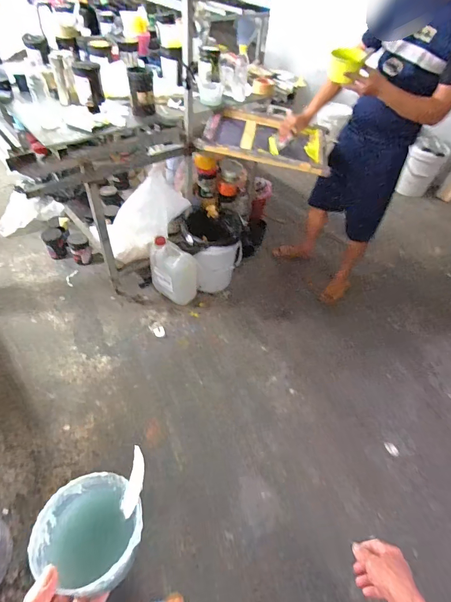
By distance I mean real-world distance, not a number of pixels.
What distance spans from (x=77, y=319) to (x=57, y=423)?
1.605 feet

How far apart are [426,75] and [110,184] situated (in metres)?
1.568

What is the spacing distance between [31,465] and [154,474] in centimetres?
43.7

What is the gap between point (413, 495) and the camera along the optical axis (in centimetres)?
115.3

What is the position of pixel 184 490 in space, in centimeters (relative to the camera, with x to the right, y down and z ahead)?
(-13.9, 64.4, 113.1)

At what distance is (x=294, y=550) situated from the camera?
1063 millimetres

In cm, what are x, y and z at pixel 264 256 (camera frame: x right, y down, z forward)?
(22.8, -26.2, 194.0)

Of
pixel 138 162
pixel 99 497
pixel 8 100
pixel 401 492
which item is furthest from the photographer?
pixel 138 162

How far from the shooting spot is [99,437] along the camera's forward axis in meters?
1.238

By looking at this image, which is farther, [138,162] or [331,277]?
[138,162]

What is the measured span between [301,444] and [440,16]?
150.6cm

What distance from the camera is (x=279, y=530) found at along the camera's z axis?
3.580 ft

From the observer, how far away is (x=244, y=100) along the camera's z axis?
1518 mm

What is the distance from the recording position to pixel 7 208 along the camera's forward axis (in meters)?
1.899

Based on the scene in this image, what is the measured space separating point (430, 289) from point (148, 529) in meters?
1.937

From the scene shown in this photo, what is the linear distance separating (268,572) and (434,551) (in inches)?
20.63

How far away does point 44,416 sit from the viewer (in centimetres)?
126.9

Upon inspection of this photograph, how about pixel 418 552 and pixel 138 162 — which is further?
pixel 138 162

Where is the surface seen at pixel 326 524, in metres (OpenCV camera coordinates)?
(0.338, 0.749, 1.112)

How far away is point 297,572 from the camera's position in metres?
1.029

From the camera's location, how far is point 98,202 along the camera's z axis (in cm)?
131.0

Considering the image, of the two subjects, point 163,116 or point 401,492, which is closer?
point 401,492

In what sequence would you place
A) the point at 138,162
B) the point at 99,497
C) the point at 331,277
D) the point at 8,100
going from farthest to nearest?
the point at 138,162, the point at 331,277, the point at 8,100, the point at 99,497
